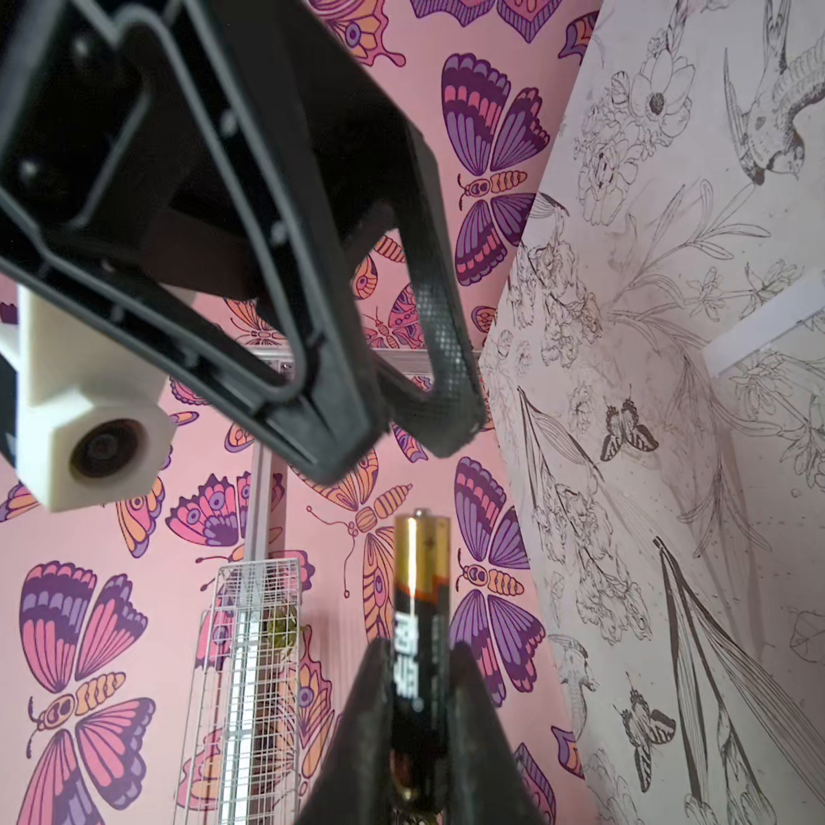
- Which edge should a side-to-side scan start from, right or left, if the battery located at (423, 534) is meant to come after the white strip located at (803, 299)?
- right
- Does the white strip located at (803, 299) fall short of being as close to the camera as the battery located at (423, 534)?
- yes
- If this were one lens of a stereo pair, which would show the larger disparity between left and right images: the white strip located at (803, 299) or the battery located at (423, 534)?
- the battery
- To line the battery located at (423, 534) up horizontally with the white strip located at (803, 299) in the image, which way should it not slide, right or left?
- left
